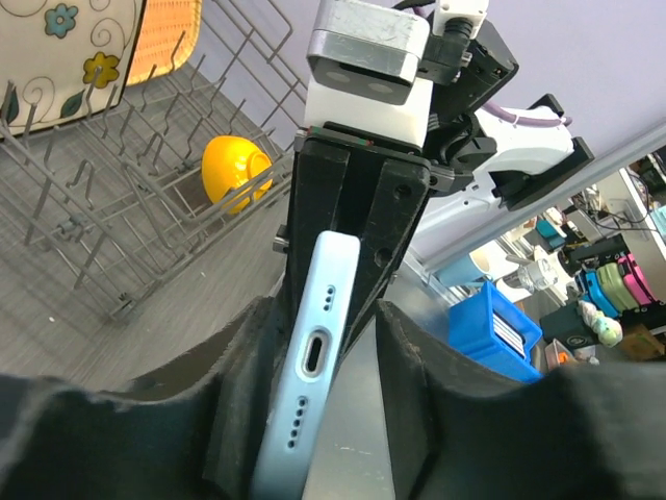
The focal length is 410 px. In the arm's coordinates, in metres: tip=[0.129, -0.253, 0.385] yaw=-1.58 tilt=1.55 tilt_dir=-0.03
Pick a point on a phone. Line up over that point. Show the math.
Phone: at (306, 377)
Going straight down, the gripper lands at: (81, 466)
Gap right in the picture ≈ -0.025 m, ignoring height (the point only appears right of the landing spot because of the viewpoint)
Gap up in the picture ≈ -0.042 m, ignoring height (the point only appears above the landing spot because of the viewpoint)
Picture right, in the arm's axes = (cos(yaw), sin(yaw)) = (cos(-1.58), sin(-1.58)) = (-0.009, -1.000)
Picture up, in the arm's axes = (-sin(yaw), cos(yaw)) = (1.000, -0.009)
Move = gap right × picture right + gap up × picture up = -0.025 × (-0.009, -1.000) + (-0.042) × (1.000, -0.009) = (-0.042, 0.025) m
Target = tip + move = (0.129, -0.253) + (-0.042, 0.025) = (0.087, -0.228) m
Length of the move = √((-0.042)² + 0.025²) = 0.049 m
Lined up before the move (within 0.02 m)? 0.049 ≥ 0.02, so no
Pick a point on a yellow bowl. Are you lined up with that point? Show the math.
Yellow bowl: at (234, 160)
Going straight down, the gripper lands at: (81, 466)
Gap right in the picture ≈ 0.040 m
Gap up in the picture ≈ 0.350 m
Picture right, in the arm's axes = (cos(yaw), sin(yaw)) = (cos(-1.58), sin(-1.58)) = (-0.009, -1.000)
Picture up, in the arm's axes = (-sin(yaw), cos(yaw)) = (1.000, -0.009)
Move = gap right × picture right + gap up × picture up = 0.040 × (-0.009, -1.000) + 0.350 × (1.000, -0.009) = (0.350, -0.043) m
Target = tip + move = (0.129, -0.253) + (0.350, -0.043) = (0.479, -0.296) m
Length of the move = √(0.350² + (-0.043)²) = 0.353 m
Lined up (within 0.02 m)? 0.353 ≥ 0.02, so no
